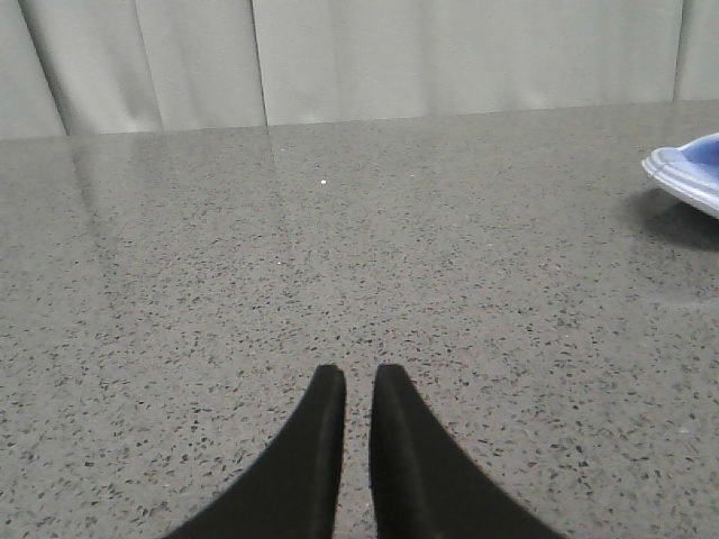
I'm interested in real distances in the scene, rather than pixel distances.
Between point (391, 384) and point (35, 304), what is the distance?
274 mm

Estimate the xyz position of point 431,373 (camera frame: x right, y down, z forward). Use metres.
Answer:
(0.030, 0.053, 0.231)

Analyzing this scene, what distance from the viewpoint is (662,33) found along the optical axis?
557 mm

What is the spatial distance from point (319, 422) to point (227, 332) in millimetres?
190

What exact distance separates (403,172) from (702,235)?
215mm

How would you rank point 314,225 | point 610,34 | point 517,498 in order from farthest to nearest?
point 610,34, point 314,225, point 517,498

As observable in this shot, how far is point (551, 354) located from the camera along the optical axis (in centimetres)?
23.7

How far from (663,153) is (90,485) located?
32.7cm

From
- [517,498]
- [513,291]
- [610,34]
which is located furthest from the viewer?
[610,34]

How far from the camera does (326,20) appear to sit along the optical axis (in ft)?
1.85

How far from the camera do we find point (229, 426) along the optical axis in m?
0.21

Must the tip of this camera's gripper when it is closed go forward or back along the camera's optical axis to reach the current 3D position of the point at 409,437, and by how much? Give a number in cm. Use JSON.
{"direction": "back", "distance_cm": 3.2}

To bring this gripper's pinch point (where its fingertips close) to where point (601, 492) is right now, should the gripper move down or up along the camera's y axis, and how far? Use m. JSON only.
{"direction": "down", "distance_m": 0.044}

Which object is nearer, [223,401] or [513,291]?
[223,401]

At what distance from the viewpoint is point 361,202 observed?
1.324ft

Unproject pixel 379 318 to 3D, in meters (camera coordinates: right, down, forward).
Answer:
(0.009, 0.035, 0.269)

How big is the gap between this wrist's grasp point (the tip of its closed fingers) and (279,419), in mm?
108

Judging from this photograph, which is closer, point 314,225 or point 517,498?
point 517,498

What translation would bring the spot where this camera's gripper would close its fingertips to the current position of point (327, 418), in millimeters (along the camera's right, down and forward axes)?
(-5, -6, -28)

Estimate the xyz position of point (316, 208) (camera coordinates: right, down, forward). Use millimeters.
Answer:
(-32, -28, 399)

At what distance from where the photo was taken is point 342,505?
179 millimetres

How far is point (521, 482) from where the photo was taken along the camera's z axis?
181 millimetres

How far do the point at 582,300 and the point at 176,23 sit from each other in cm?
48.9

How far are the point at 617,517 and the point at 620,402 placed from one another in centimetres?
5.2

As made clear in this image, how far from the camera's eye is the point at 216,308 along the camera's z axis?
11.38 inches

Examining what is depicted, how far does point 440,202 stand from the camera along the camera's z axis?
0.39m

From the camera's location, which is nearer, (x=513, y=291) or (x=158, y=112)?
(x=513, y=291)
